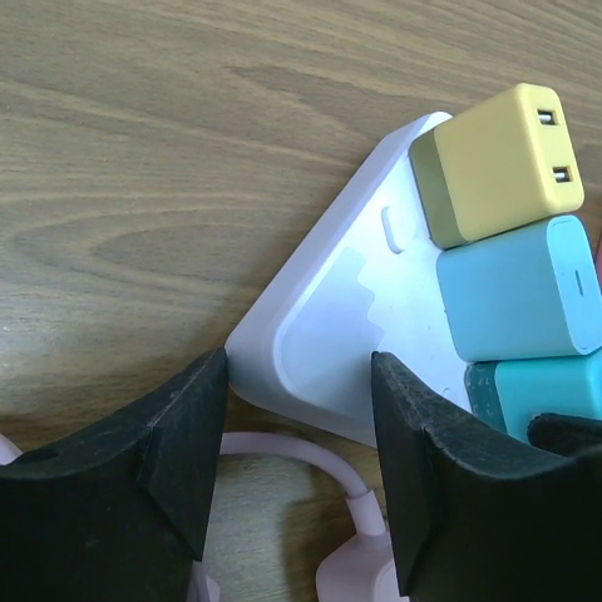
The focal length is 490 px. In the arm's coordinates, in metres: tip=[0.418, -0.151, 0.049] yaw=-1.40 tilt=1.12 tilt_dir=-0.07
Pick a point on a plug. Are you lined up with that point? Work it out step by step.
Plug: pixel (359, 573)
Where the gripper would land if lowered vertically: (300, 361)
Gap right in the image: about 0.024 m
Gap up in the image: about -0.066 m
Image right, in the arm's axes = (cos(yaw), sin(yaw)) = (cos(-1.40), sin(-1.40)) = (0.170, -0.985)
Image up, in the arm's axes = (-sin(yaw), cos(yaw)) = (0.985, 0.170)
Move = gap right * image right + gap up * image up = 0.024 * (0.170, -0.985) + (-0.066) * (0.985, 0.170) = (-0.061, -0.035) m
Target = tip + move = (0.418, -0.151) + (-0.061, -0.035) = (0.357, -0.186) m
Distance to move = sqrt((-0.061)^2 + (-0.035)^2) = 0.070 m
Lined up (within 0.02 m)? 0.070 >= 0.02, so no
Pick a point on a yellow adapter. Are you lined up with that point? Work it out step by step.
Yellow adapter: pixel (496, 168)
Where the gripper would land if lowered vertically: (300, 361)
Gap right in the image: about 0.051 m
Gap up in the image: about 0.058 m
Image right, in the arm's axes = (cos(yaw), sin(yaw)) = (cos(-1.40), sin(-1.40)) = (0.170, -0.985)
Image up, in the arm's axes = (-sin(yaw), cos(yaw)) = (0.985, 0.170)
Move = gap right * image right + gap up * image up = 0.051 * (0.170, -0.985) + 0.058 * (0.985, 0.170) = (0.066, -0.040) m
Target = tip + move = (0.418, -0.151) + (0.066, -0.040) = (0.484, -0.191) m
Distance to move = sqrt(0.066^2 + (-0.040)^2) = 0.077 m
Lined up (within 0.02 m)? 0.077 >= 0.02, so no
